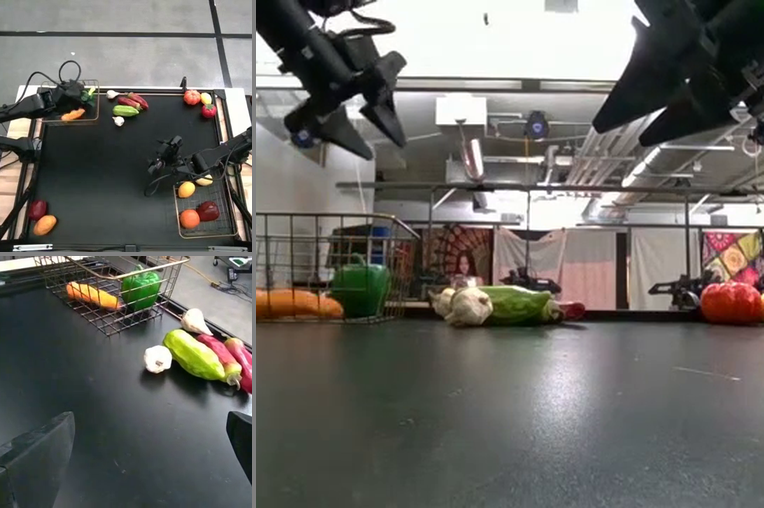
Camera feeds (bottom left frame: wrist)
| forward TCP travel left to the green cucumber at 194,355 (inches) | 10 |
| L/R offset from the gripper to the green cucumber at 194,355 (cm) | right 9 |
